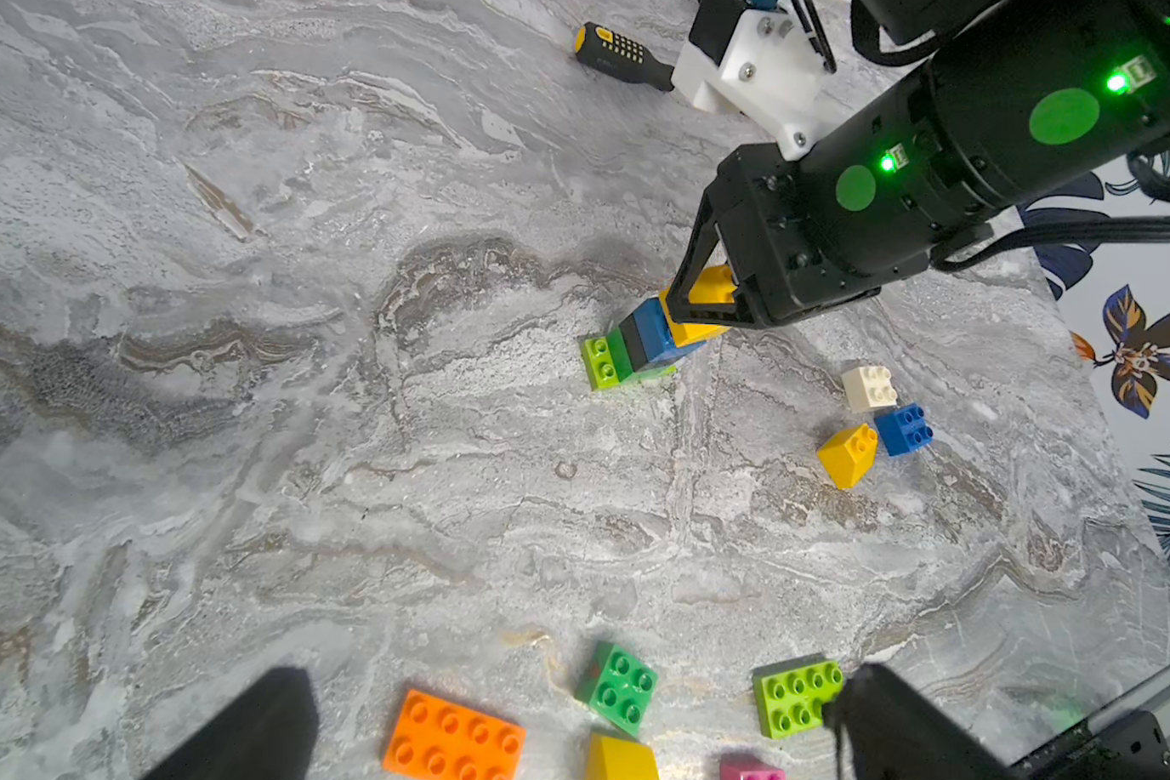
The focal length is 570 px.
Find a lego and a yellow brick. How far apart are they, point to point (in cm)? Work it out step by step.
Lego: pixel (455, 748), depth ~ 27.5 cm
Yellow brick: pixel (846, 454), depth ~ 41.9 cm
Offset in the image plane ~ 28.0 cm
Depth offset = 41.9 - 27.5 = 14.4 cm
Total distance = sqrt(offset in the image plane**2 + depth offset**2) = sqrt(28.0**2 + 14.4**2) = 31.5 cm
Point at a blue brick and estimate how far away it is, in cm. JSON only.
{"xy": [903, 433], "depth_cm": 44.8}
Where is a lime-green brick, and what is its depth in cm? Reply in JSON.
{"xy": [795, 691], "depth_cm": 35.3}
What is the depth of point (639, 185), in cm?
44.7
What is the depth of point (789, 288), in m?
0.245
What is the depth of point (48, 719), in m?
0.231
